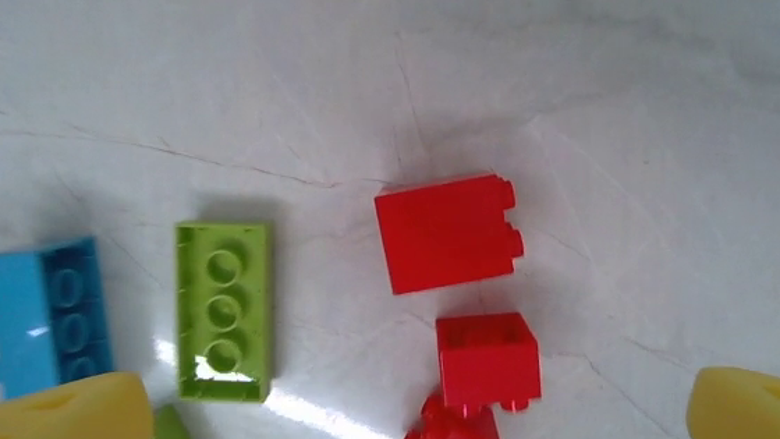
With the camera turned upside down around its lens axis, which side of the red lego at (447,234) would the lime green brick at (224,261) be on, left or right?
right
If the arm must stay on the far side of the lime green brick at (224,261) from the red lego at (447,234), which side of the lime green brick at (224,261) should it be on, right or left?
left
